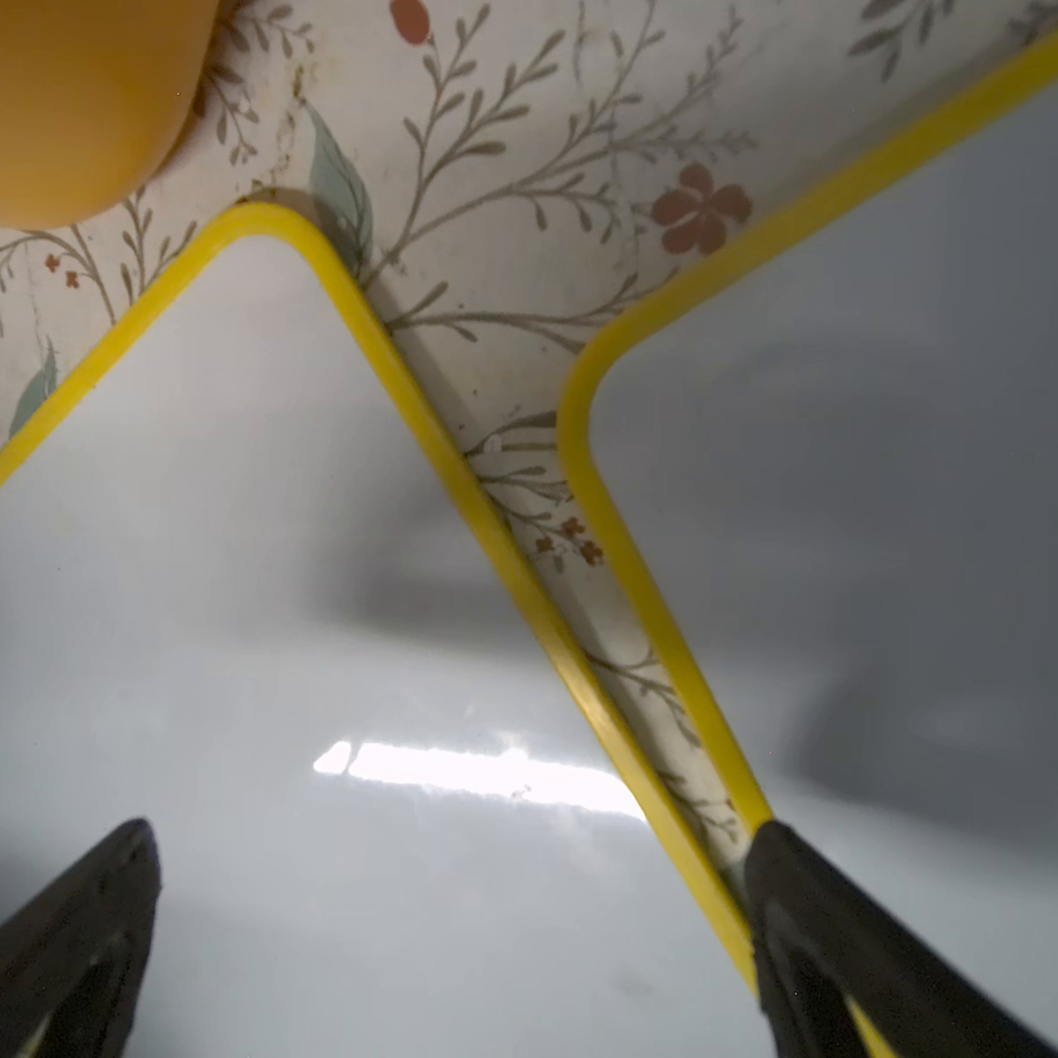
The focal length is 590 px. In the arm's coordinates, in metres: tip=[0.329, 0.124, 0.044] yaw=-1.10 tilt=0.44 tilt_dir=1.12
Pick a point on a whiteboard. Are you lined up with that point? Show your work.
Whiteboard: pixel (212, 637)
Where the gripper would land: (507, 748)
Gap right in the image ≈ -0.075 m
Gap up in the image ≈ 0.018 m
Image right, in the arm's axes = (cos(yaw), sin(yaw)) = (cos(-1.10), sin(-1.10)) = (0.454, -0.891)
Image up, in the arm's axes = (-sin(yaw), cos(yaw)) = (0.891, 0.454)
Move = gap right * image right + gap up * image up = -0.075 * (0.454, -0.891) + 0.018 * (0.891, 0.454) = (-0.018, 0.075) m
Goal = tip + move = (0.329, 0.124) + (-0.018, 0.075) = (0.311, 0.199) m
Length of the move = sqrt((-0.018)^2 + 0.075^2) = 0.077 m
Lined up (within 0.02 m)? 0.077 >= 0.02, so no
